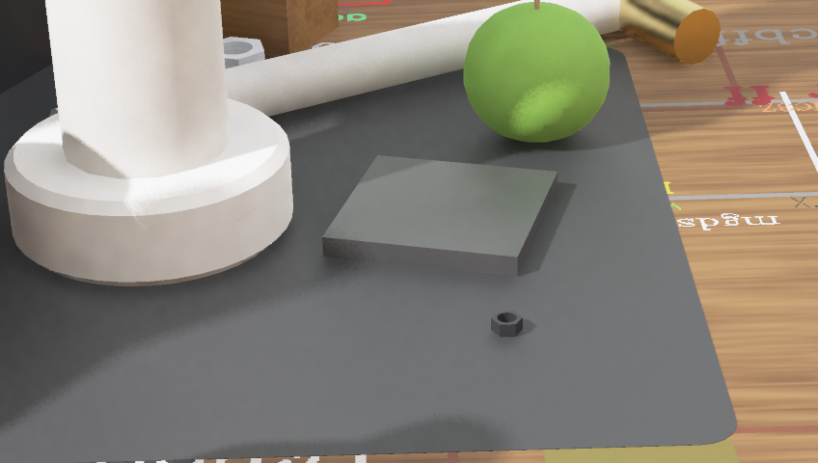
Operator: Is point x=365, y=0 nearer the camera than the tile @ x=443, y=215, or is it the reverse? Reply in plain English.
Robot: The tile @ x=443, y=215 sits closer.
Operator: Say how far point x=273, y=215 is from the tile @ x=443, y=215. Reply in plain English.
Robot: It's about 2.6 inches.
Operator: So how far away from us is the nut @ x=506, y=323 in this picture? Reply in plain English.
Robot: 26.1 inches from the camera.
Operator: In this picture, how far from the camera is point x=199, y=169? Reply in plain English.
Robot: The camera is 28.0 inches from point x=199, y=169.
